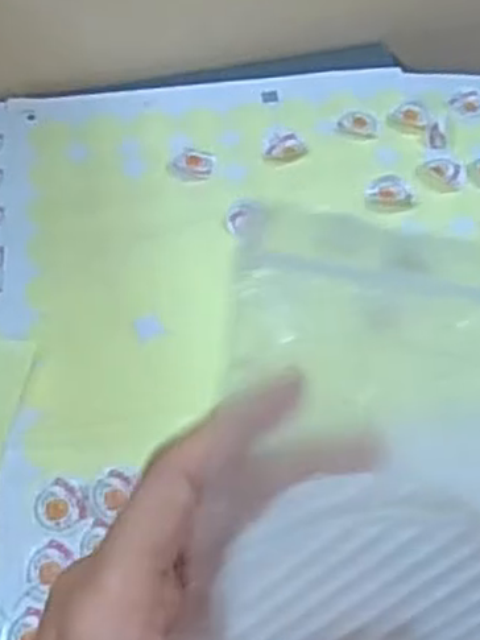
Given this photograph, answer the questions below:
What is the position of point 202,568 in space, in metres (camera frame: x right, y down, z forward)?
(-0.009, 0.058, 0.217)

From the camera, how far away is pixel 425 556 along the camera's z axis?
0.654 feet

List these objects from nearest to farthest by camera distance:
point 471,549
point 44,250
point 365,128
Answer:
1. point 471,549
2. point 44,250
3. point 365,128

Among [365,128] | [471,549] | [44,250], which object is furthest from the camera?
[365,128]

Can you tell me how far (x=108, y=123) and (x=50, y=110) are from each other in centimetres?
4.0

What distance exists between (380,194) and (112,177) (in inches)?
6.16

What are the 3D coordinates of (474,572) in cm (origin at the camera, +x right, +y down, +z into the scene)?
(5.1, 5.5, 20.1)

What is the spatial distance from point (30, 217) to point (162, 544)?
351 millimetres

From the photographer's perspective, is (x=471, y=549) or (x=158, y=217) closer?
(x=471, y=549)

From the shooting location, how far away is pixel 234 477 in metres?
0.22

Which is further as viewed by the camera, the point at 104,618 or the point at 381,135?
the point at 381,135

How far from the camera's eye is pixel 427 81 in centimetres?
59.7

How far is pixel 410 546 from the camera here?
200 millimetres

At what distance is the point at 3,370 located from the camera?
1.492 feet

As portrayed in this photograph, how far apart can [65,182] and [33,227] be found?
38 mm

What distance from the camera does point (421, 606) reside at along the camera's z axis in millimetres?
206

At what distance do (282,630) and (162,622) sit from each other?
0.03 meters

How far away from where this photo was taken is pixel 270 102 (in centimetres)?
58.0

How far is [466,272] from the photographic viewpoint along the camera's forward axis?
1.587 ft

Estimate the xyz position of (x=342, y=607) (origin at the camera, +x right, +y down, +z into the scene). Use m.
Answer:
(0.023, 0.065, 0.208)

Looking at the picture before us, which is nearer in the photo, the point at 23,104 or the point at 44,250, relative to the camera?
the point at 44,250

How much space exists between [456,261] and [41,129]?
0.868 feet

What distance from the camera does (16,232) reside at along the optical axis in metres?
0.52
